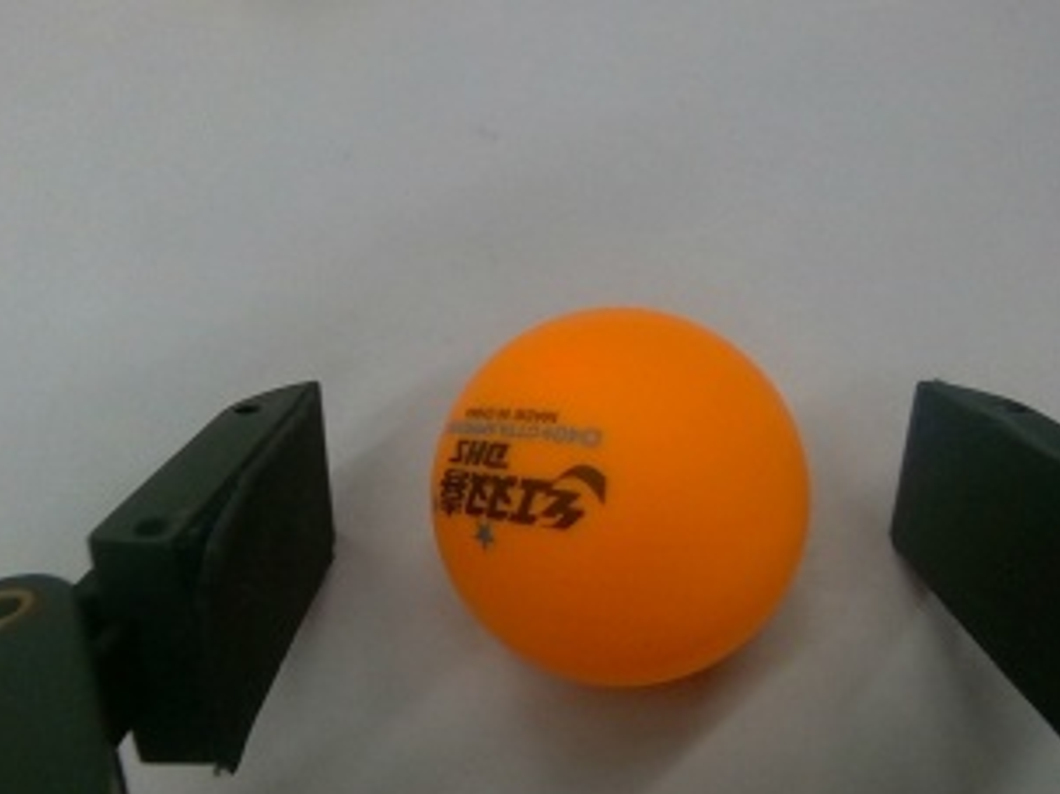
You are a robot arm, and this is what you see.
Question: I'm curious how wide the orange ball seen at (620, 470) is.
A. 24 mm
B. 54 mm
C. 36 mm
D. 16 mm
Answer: C

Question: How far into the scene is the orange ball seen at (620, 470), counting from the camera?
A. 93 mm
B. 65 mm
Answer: B

